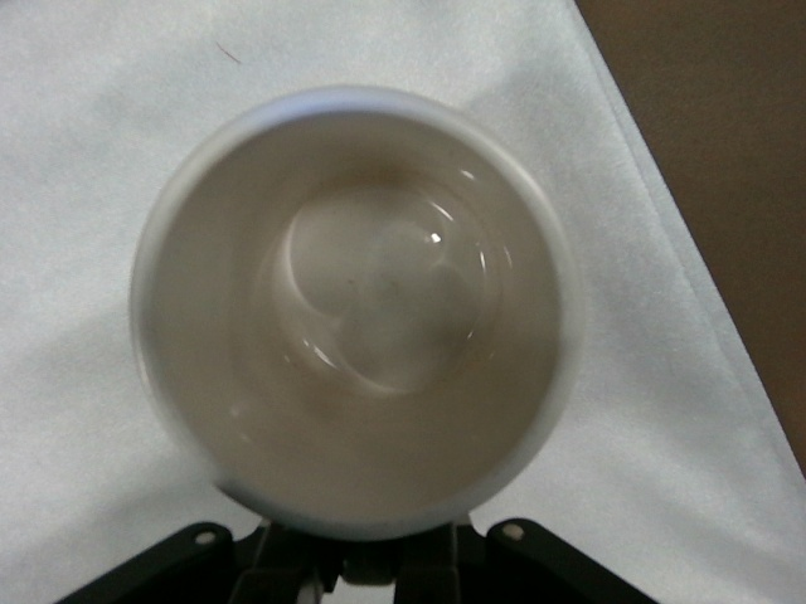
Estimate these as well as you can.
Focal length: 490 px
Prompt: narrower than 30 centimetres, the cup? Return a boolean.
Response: true

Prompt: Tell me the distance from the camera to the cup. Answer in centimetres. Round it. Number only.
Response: 17

